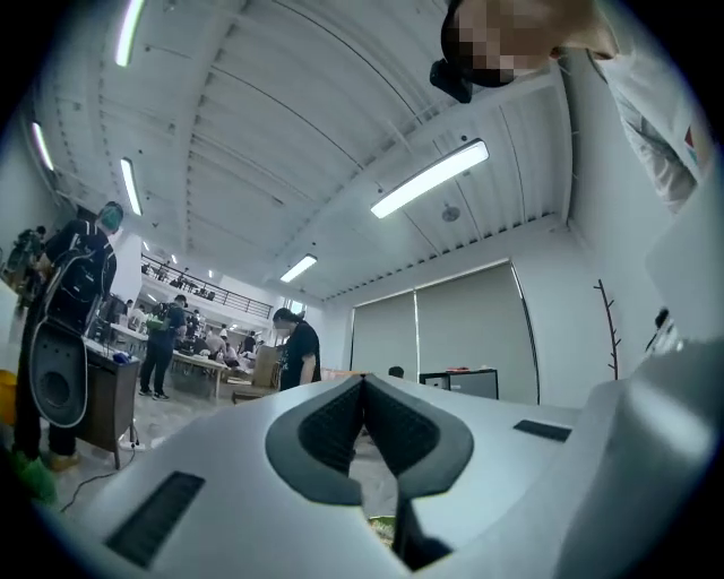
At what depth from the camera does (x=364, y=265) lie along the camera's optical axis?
127.42 inches

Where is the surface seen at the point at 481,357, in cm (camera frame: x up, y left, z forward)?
(-96.8, -177.5, 211.7)

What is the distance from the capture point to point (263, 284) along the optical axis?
383.9cm

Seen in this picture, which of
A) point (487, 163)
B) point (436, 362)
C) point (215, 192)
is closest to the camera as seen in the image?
point (487, 163)

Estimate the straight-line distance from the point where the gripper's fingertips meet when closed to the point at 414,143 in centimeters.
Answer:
173.0

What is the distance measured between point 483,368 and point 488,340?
4.367ft

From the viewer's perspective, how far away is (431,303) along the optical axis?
9.683 feet

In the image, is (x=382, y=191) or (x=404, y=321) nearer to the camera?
(x=382, y=191)

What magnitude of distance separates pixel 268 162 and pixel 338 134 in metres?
0.830

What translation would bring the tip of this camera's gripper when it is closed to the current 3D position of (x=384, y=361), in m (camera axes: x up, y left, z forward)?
(-1.337, -0.470, 3.163)

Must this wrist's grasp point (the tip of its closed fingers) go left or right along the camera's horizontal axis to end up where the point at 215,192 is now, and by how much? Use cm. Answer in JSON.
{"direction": "left", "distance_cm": 199.7}

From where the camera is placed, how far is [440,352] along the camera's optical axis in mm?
2577

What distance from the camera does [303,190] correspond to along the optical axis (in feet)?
6.007

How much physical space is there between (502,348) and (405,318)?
1.750 m

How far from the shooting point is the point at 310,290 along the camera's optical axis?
175.13 inches

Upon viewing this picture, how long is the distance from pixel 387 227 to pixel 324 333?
3328 mm

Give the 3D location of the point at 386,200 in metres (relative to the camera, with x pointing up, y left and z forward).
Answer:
(0.874, -0.249, 1.512)

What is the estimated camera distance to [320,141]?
4.307ft

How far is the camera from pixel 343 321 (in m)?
4.172

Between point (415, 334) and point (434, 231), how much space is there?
5.900 ft

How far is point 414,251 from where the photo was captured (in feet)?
9.096

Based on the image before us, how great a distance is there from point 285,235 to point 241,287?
330.3cm

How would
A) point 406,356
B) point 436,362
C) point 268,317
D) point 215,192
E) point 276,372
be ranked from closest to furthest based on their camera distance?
point 215,192
point 436,362
point 406,356
point 276,372
point 268,317

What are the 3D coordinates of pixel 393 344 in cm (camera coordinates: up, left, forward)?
(-103.3, -64.8, 326.1)

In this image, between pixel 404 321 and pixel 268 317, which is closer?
pixel 404 321

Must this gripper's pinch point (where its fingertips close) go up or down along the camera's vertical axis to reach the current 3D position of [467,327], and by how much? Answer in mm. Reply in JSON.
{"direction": "down", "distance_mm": 501}
